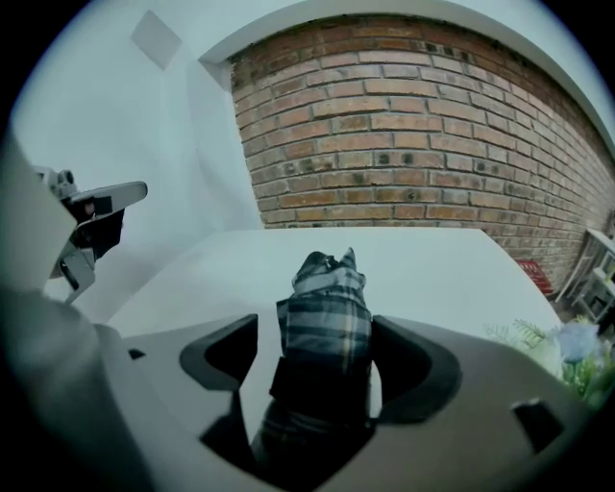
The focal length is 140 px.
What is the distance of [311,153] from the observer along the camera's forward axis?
447 millimetres

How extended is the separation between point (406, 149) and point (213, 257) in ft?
2.09

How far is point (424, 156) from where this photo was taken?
0.35m

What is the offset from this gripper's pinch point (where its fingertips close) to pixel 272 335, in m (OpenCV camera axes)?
(-0.037, 0.050, 0.040)

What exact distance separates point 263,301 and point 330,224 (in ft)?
1.41

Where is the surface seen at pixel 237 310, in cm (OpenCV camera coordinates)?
(-10.2, 9.2, 18.0)

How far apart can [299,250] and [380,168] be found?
38.2 centimetres

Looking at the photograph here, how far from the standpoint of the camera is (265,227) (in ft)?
2.16

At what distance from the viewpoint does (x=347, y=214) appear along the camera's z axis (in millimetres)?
525

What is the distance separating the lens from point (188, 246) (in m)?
0.41

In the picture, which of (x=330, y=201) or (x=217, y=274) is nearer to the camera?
(x=217, y=274)

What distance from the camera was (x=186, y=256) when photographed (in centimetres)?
35.3

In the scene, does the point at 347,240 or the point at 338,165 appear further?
the point at 338,165

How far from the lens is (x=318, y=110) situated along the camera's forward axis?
36.9 centimetres

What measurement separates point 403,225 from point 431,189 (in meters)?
0.16

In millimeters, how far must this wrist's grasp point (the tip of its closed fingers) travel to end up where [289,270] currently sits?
136

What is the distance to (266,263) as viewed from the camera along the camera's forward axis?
0.27m

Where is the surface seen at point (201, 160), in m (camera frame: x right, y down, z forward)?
(-0.348, -0.269, 0.358)

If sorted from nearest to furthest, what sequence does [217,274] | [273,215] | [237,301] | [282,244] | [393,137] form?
[237,301]
[217,274]
[282,244]
[393,137]
[273,215]

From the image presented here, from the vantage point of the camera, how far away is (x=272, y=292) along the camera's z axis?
0.664 ft

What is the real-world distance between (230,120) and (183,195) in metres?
0.34

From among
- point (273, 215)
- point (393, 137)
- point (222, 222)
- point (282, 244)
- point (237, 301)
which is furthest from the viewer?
point (273, 215)

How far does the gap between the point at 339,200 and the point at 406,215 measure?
252 millimetres

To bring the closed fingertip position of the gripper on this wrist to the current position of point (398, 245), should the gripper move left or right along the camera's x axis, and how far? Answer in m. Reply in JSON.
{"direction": "right", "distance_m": 0.171}

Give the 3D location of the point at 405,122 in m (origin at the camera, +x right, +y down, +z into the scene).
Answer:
(0.289, -0.378, 0.318)

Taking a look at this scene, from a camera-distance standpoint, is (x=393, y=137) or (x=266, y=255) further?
(x=393, y=137)

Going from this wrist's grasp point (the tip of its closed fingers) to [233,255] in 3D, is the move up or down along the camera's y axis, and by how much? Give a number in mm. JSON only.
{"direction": "up", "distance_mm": 31}
